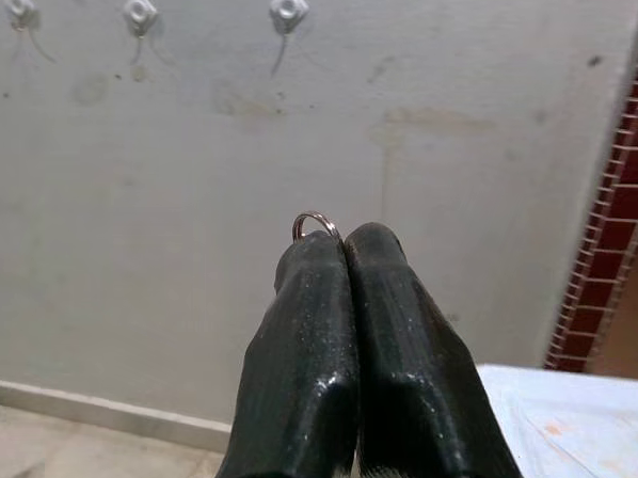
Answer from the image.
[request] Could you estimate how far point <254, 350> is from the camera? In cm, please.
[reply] Its depth is about 6.3 centimeters.
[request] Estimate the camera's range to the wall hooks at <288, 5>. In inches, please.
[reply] About 24.1 inches from the camera.
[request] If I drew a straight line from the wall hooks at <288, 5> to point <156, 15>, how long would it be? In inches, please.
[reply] I get 8.7 inches.
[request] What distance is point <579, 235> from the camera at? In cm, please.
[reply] Roughly 63.2 centimeters.
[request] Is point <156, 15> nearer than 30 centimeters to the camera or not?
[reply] No.
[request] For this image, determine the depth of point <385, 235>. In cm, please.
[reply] About 9.1 centimeters.
